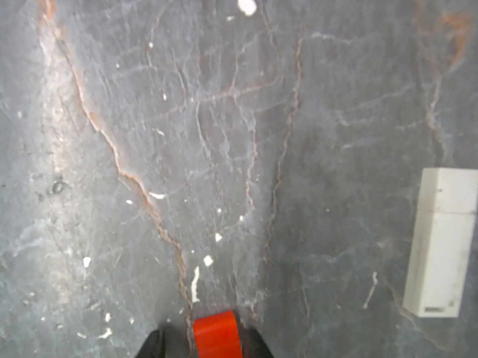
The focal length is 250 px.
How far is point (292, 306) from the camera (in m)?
0.101
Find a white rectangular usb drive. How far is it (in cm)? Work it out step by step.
Position in the image: (447, 203)
Edge pixels: (431, 317), (452, 168)
Size in pixels = √((452 − 431)² + (317 − 168)²) = 150 px
Physical size ≈ 5.5 cm
Distance from the camera = focal length × physical size ÷ size in pixels = 250 × 5.5 ÷ 150 = 9.2 cm
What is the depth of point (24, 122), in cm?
8.3
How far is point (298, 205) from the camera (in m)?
0.096
